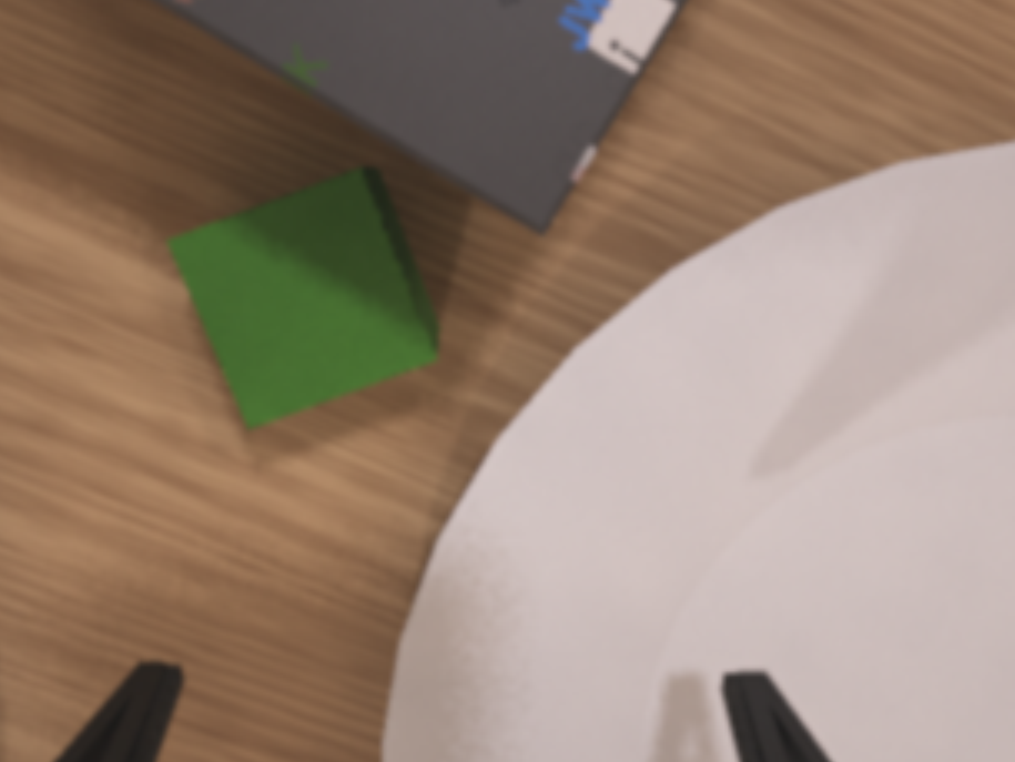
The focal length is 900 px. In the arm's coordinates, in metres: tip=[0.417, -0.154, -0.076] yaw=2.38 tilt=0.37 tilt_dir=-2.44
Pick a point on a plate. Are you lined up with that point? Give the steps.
Plate: at (930, 570)
Going straight down, the gripper lands at: (452, 631)
Offset right in the picture: about 0.086 m
Offset up in the picture: about 0.006 m
Picture right, in the arm's axes = (cos(yaw), sin(yaw)) = (cos(2.38), sin(2.38)) = (-0.724, 0.690)
Picture up, in the arm's axes = (-sin(yaw), cos(yaw)) = (-0.690, -0.724)
Move = offset right * picture right + offset up * picture up = 0.086 * (-0.724, 0.690) + 0.006 * (-0.690, -0.724) = (-0.066, 0.055) m
New position = tip + move = (0.417, -0.154) + (-0.066, 0.055) = (0.351, -0.099) m
Length of the move = sqrt((-0.066)^2 + 0.055^2) = 0.086 m
Lined up (within 0.02 m)? 0.086 >= 0.02, so no
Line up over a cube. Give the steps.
Cube: at (311, 294)
Going straight down, the gripper lands at: (452, 631)
Offset right in the picture: about -0.021 m
Offset up in the picture: about 0.059 m
Picture right, in the arm's axes = (cos(yaw), sin(yaw)) = (cos(2.38), sin(2.38)) = (-0.724, 0.690)
Picture up, in the arm's axes = (-sin(yaw), cos(yaw)) = (-0.690, -0.724)
Move = offset right * picture right + offset up * picture up = -0.021 * (-0.724, 0.690) + 0.059 * (-0.690, -0.724) = (-0.026, -0.057) m
New position = tip + move = (0.417, -0.154) + (-0.026, -0.057) = (0.391, -0.211) m
Length of the move = sqrt((-0.026)^2 + (-0.057)^2) = 0.063 m
Lined up before moving (within 0.02 m)? 0.063 >= 0.02, so no
